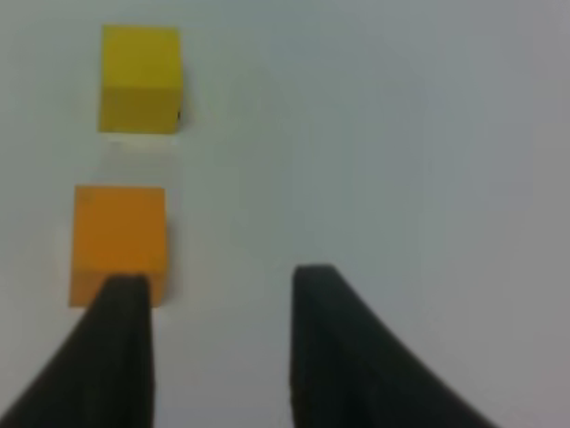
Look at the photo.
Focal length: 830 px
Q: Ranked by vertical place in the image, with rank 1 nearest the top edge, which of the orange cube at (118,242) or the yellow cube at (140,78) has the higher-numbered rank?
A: The orange cube
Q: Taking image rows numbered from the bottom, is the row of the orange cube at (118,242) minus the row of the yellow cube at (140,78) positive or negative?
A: Negative
